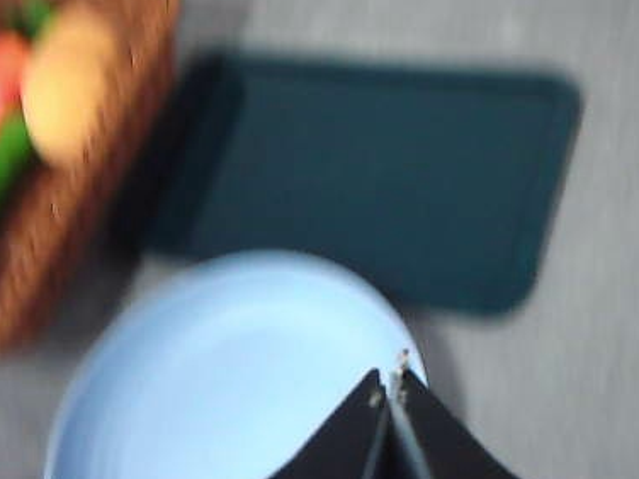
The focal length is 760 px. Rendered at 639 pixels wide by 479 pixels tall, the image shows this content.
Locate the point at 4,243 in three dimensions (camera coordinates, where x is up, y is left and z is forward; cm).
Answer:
(-0.3, 20.4, 52.2)

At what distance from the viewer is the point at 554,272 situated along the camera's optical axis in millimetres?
385

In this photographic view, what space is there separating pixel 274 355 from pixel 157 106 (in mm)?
198

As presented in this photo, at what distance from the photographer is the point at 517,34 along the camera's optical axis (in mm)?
466

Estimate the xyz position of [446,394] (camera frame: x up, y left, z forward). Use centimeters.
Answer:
(-7.7, -6.3, 37.5)

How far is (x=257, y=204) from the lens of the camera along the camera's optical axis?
0.467m

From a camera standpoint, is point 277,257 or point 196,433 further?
point 277,257

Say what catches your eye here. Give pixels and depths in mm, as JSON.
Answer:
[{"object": "plate", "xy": [197, 400], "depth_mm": 424}]

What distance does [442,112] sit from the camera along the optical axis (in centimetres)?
45.3

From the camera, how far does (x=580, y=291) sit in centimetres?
37.6

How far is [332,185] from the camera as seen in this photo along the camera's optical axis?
45.5 centimetres

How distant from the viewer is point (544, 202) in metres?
0.398

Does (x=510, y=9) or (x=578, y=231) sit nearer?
(x=578, y=231)

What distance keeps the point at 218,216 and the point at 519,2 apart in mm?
232

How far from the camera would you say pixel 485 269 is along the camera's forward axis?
1.294 feet

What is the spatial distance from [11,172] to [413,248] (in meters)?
0.282

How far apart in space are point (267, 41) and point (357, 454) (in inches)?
18.53

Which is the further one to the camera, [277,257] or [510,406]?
[277,257]
